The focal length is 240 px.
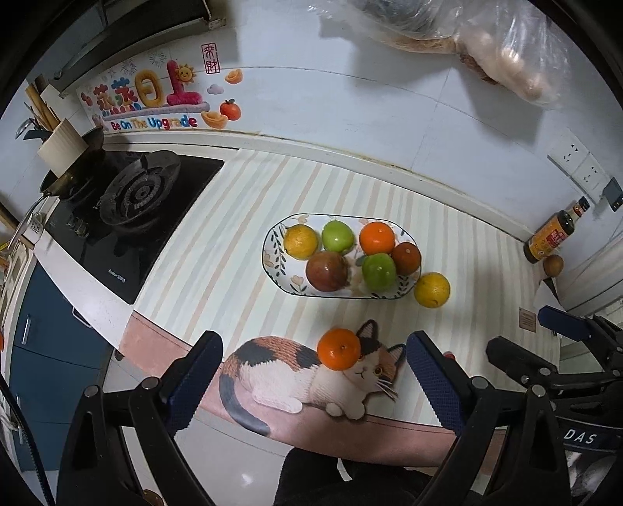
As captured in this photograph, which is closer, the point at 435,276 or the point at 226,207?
the point at 435,276

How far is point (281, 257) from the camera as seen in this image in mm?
416

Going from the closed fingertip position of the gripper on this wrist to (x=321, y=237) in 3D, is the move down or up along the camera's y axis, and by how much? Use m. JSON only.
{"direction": "up", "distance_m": 0.080}

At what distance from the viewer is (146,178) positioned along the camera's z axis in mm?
483

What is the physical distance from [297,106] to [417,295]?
0.445 m

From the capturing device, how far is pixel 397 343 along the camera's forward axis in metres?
0.364

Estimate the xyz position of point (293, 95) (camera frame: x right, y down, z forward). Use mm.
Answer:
(-42, -351, 404)

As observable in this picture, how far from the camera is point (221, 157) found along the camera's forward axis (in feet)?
1.797

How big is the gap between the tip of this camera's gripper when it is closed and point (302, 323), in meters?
0.254

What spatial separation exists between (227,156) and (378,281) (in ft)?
1.592

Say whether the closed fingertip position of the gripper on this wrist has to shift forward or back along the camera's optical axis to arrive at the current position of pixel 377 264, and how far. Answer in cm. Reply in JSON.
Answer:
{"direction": "forward", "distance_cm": 23.0}

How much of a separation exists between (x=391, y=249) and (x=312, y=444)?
34.4cm

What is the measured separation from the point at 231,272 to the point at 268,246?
82mm

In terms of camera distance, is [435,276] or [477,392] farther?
[435,276]

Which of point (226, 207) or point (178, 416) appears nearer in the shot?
point (178, 416)

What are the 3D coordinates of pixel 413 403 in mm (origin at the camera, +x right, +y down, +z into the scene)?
(164, 228, 318)

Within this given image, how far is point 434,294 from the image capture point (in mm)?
349

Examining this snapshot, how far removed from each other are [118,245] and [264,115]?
0.457m

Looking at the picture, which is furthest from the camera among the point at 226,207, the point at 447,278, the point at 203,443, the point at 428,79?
the point at 203,443

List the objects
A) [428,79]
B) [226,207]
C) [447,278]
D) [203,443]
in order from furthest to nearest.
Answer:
[203,443] > [226,207] > [447,278] > [428,79]

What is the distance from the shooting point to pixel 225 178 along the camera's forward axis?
513 millimetres

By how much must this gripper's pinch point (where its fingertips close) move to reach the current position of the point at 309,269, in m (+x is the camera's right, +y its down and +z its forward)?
(-0.006, -0.028, 0.225)

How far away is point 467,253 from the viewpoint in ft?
1.471

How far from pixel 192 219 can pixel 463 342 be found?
0.595 m

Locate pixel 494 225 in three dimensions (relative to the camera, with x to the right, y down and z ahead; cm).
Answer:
(47.5, -10.1, 49.0)

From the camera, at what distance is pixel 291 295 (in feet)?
1.301

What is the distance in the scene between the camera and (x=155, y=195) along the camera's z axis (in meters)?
0.456
